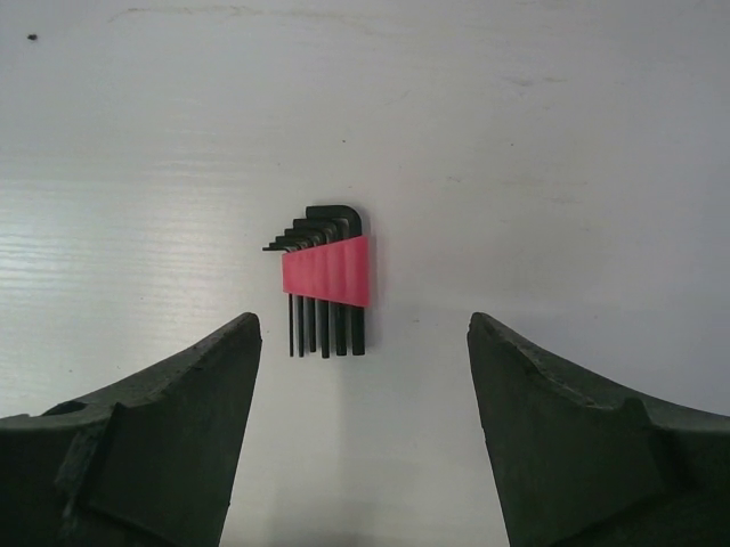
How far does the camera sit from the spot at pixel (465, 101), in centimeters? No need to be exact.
18 cm
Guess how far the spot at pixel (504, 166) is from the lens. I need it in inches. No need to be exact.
7 in
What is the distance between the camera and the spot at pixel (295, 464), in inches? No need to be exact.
7 in
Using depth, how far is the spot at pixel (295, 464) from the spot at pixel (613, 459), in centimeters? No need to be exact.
15 cm
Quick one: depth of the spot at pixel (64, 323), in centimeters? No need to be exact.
19 cm
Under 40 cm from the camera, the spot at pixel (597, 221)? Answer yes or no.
Yes
